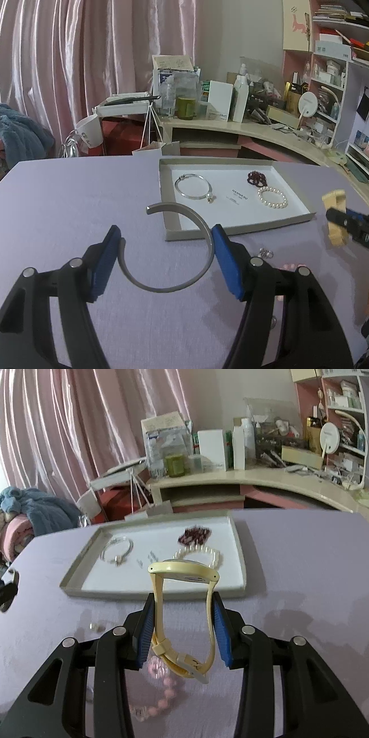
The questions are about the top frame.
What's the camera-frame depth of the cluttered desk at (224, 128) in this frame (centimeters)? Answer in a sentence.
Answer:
The cluttered desk at (224, 128) sits 71.6 cm from the camera.
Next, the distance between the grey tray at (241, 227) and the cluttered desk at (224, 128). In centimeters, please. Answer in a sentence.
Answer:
From the grey tray at (241, 227) to the cluttered desk at (224, 128) it is 57.4 cm.
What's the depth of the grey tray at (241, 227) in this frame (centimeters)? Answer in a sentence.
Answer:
The grey tray at (241, 227) has a depth from the camera of 23.8 cm.
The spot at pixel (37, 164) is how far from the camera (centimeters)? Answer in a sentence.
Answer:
The spot at pixel (37, 164) lies at roughly 35.6 cm from the camera.
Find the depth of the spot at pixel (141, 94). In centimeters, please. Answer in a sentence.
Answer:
The depth of the spot at pixel (141, 94) is 81.3 cm.
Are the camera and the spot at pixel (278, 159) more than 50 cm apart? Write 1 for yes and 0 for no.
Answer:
1
